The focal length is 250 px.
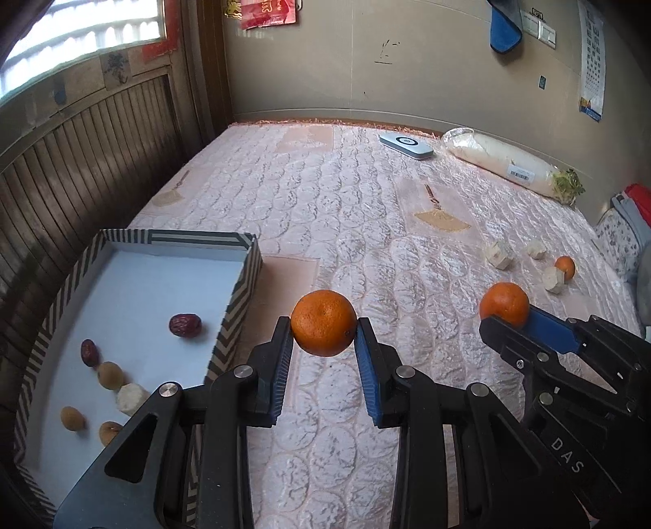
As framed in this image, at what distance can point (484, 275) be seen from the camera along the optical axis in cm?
22.3

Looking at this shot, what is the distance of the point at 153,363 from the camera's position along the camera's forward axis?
0.16 metres

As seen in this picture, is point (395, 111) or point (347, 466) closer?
point (347, 466)

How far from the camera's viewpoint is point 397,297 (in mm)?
209

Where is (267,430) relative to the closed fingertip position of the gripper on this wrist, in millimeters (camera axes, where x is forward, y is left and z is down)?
(7, 35, 74)

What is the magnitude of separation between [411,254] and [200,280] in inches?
8.19

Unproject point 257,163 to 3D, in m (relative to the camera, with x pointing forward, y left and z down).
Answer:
(0.377, 0.105, -0.167)

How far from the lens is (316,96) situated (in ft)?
2.05

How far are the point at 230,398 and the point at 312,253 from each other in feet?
0.61

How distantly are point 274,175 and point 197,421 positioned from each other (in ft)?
1.10

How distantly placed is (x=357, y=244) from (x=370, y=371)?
17.5 cm

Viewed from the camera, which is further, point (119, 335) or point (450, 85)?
point (450, 85)

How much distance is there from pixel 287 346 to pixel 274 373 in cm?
2.1

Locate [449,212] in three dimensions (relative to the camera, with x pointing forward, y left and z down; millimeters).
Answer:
(294, -168, -70)

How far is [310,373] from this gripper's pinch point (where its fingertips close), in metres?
0.06

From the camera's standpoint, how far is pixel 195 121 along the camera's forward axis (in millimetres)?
549

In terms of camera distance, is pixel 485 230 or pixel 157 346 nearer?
pixel 157 346

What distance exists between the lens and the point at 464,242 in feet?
0.84

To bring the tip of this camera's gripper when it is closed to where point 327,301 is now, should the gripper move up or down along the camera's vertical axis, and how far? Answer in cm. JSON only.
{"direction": "up", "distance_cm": 1.8}

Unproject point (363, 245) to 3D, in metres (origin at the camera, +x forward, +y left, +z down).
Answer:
(0.249, -0.042, -0.020)

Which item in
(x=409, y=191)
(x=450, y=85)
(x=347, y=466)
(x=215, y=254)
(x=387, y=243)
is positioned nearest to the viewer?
(x=347, y=466)

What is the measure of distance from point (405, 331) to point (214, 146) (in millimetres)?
499

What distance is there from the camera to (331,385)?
16.0 cm

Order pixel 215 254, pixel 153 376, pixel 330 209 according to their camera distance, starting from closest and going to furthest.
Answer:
pixel 153 376 < pixel 215 254 < pixel 330 209

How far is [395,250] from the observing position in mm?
246

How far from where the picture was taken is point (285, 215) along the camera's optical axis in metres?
0.28

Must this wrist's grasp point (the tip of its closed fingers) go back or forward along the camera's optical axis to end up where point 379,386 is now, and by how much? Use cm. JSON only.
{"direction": "back", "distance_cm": 5.6}
